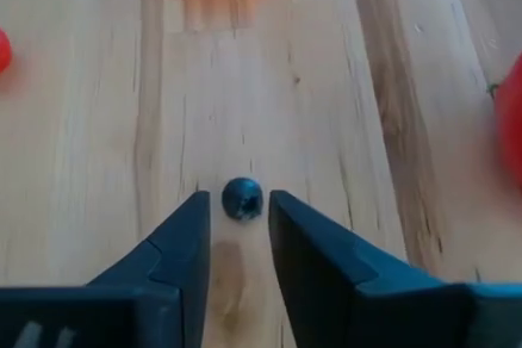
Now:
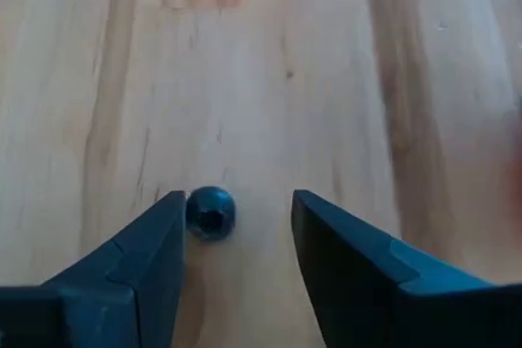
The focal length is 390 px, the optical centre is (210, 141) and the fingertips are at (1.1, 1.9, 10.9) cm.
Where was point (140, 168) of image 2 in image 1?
[179, 169]
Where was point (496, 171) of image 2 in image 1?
[473, 148]
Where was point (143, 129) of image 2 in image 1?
[179, 136]
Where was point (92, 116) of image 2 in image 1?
[136, 128]
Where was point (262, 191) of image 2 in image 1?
[283, 177]
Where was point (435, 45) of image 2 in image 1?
[416, 46]
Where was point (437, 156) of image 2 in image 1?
[424, 139]
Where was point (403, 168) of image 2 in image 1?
[396, 150]
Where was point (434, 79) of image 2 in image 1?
[417, 75]
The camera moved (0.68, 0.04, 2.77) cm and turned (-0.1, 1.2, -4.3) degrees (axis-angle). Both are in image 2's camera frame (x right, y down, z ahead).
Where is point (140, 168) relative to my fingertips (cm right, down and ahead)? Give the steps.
Same point in image 1: (179, 169)
Lens distortion: small
Without the rotation = (179, 169) rotated by (0.1, -1.2, 4.3) degrees = (169, 166)
Disparity in x = 169 - 140 = 29 px
Pixels from centre = 169 - 210 = -41 px
Depth = (focal length × move right - pixels from centre × move ahead) / disparity = (390 × 0.68 - (-41) × 2.77) / 29 = (265.2 - (-113.57)) / 29 = 378.77 / 29 = 13.1 cm
Right of the camera = (x - centre x) × depth / focal length = (140 - 210) × 13.1 / 390 = -2.4 cm
Down from the camera = (y - centre y) × depth / focal length = (168 - 141) × 13.1 / 390 = 0.9 cm
From the fingertips = (right, down, depth) - fingertips = (-2.4, 0.9, 13.1) - (1.1, 1.9, 10.9) = (-3.5, -1.0, 2.2) cm
Between the fingers? no
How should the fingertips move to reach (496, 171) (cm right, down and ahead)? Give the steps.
Same point in image 1: (473, 148)
Lens distortion: small
Without the rotation = (473, 148) rotated by (0.1, -1.2, 4.3) degrees = (460, 166)
Disparity in x = 460 - 496 = -36 px
Pixels from centre = 460 - 210 = 250 px
Depth = (focal length × move right - pixels from centre × move ahead) / disparity = (390 × 0.68 - 250 × 2.77) / (-36) = (265.2 - 692.5) / (-36) = -427.3 / (-36) = 11.9 cm
Right of the camera = (x - centre x) × depth / focal length = (496 - 210) × 11.9 / 390 = 8.7 cm
Down from the camera = (y - centre y) × depth / focal length = (171 - 141) × 11.9 / 390 = 0.9 cm
From the fingertips = (right, down, depth) - fingertips = (8.7, 0.9, 11.9) - (1.1, 1.9, 10.9) = (7.6, -1.0, 1.0) cm
Between the fingers? no
